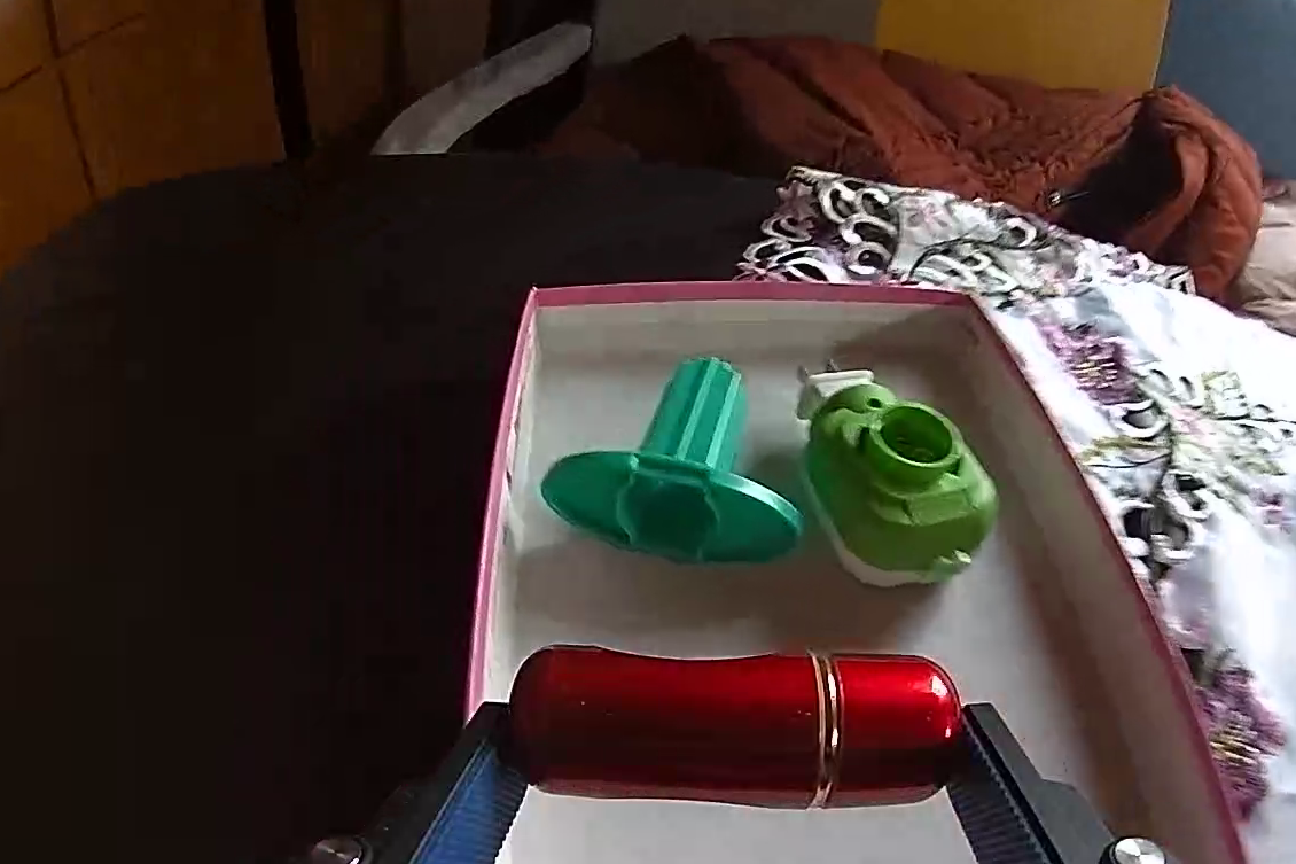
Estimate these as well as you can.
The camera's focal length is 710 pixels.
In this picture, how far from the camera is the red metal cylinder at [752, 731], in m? approximately 0.104 m
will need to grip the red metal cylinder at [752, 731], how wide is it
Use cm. approximately 2.3 cm
